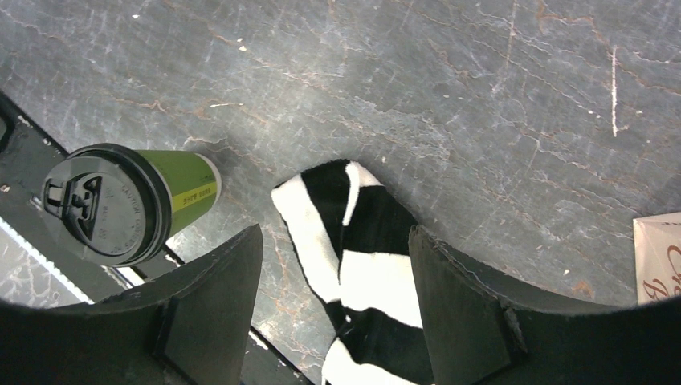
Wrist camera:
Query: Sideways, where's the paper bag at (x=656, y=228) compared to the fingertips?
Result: Right: 245 millimetres
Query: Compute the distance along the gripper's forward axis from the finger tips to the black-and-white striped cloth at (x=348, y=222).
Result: 83 millimetres
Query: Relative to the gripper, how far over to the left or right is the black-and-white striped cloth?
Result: Right: 10 millimetres
